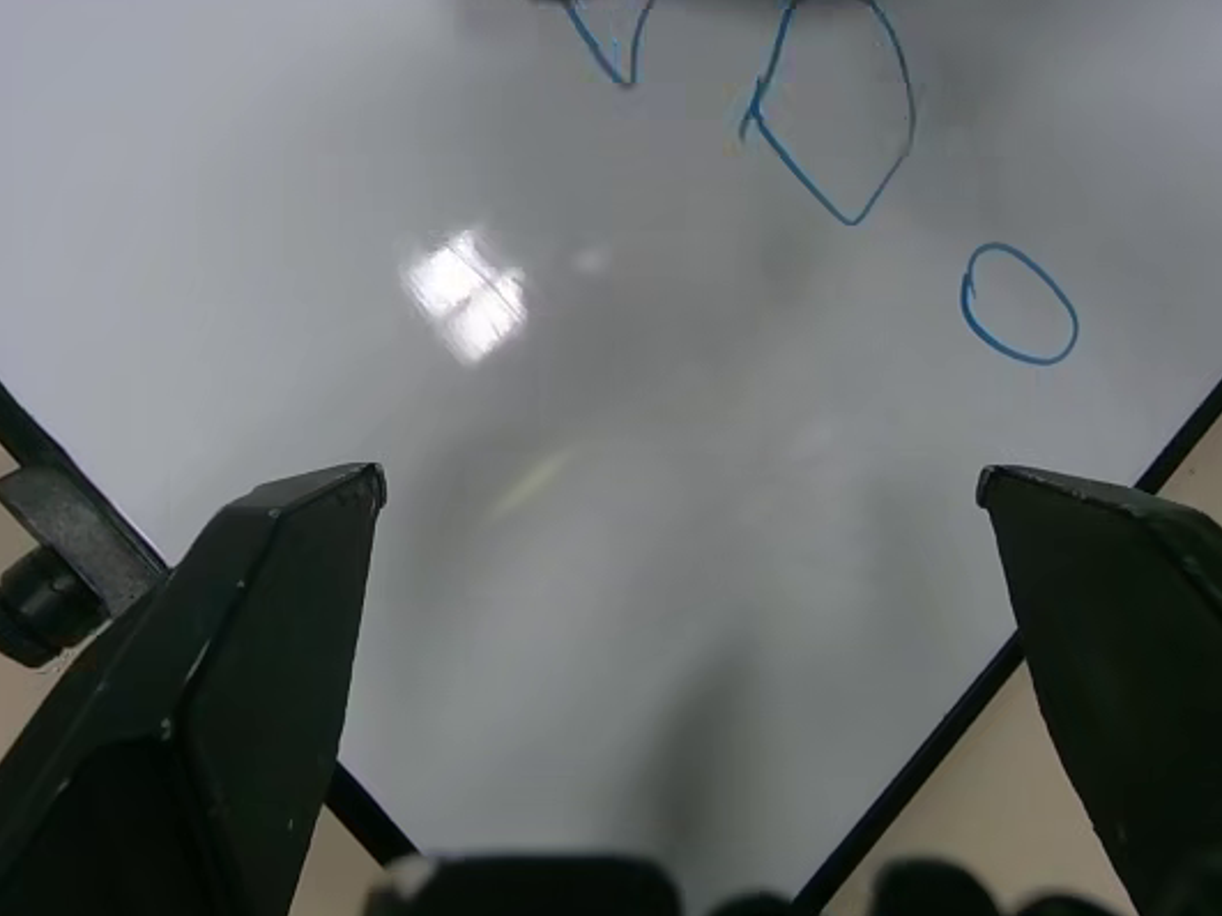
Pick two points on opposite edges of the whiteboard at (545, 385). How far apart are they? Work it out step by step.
True size ≈ 22.1 cm
Edge pixels: (8, 385), (1211, 385)
Apparent size = 1211 − 8 = 1203 px
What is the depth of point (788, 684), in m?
0.153
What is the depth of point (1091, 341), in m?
0.183
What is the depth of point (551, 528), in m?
0.146
